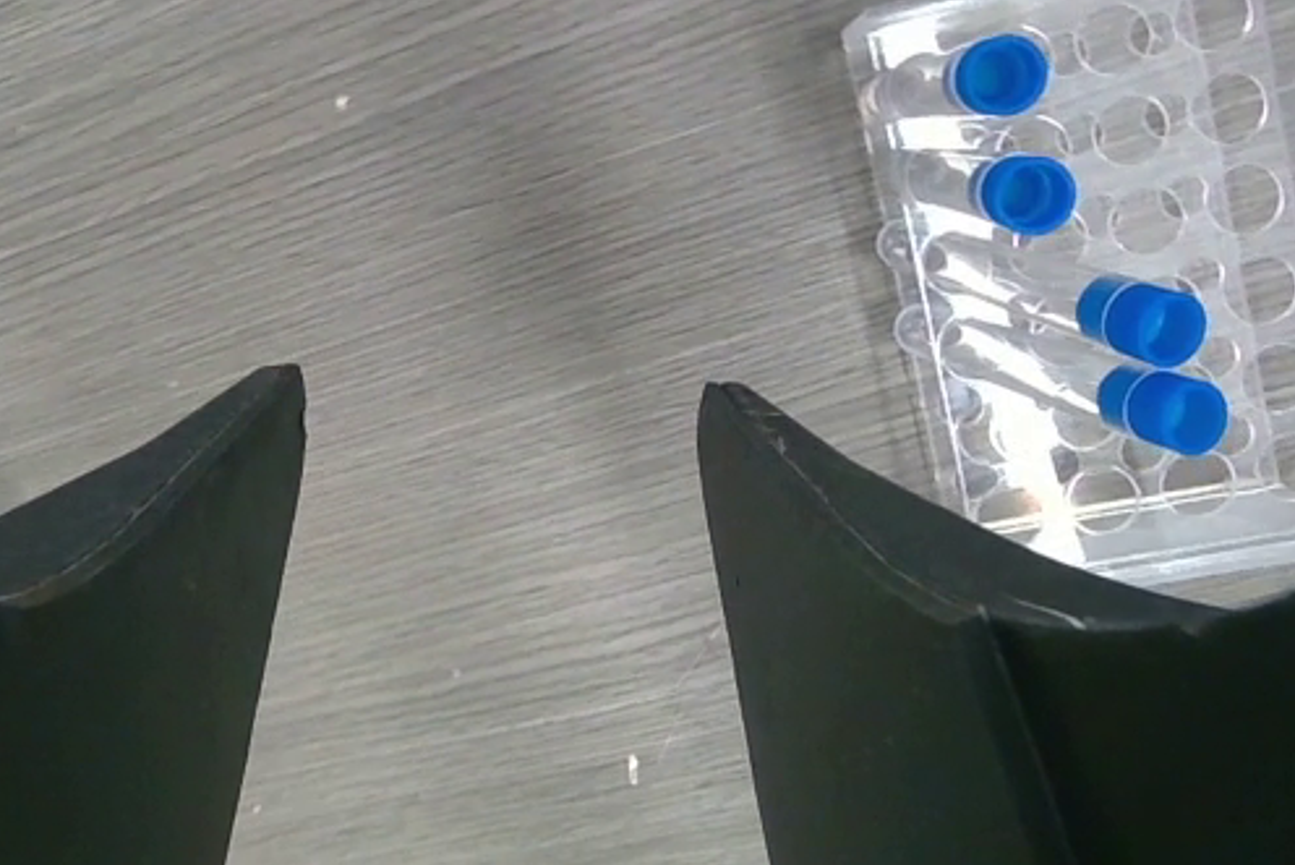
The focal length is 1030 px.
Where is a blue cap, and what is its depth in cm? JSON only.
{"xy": [1152, 322], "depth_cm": 16.5}
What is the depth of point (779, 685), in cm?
10.5
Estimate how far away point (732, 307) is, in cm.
25.7
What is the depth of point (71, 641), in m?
0.074
